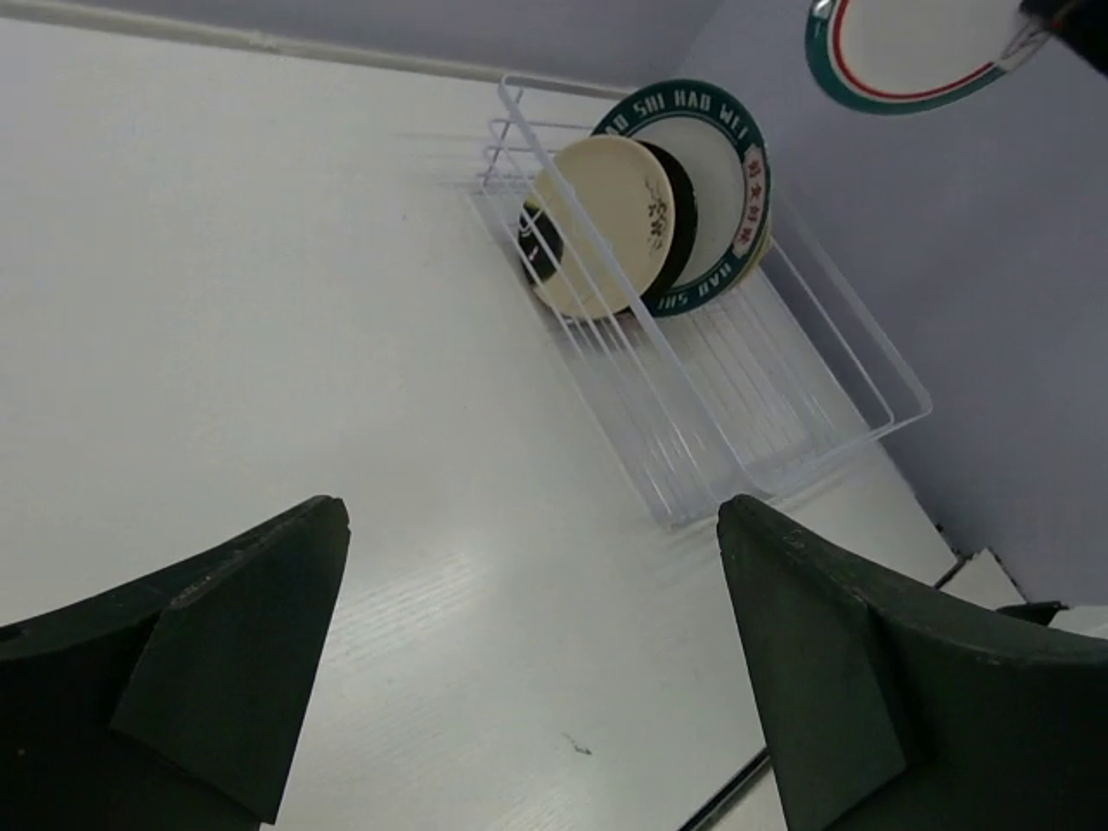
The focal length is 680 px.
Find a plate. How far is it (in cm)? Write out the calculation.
Position in the image: (695, 120)
Edge pixels: (663, 83), (724, 289)
Size in pixels = √((724 - 663)² + (289 - 83)²) = 215 px
Physical size ≈ 18.4 cm
Depth = focal length × physical size / size in pixels = 680 × 18.4 / 215 = 58.2 cm
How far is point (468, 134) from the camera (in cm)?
68.3
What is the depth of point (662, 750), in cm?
44.5
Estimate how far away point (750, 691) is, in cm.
50.7
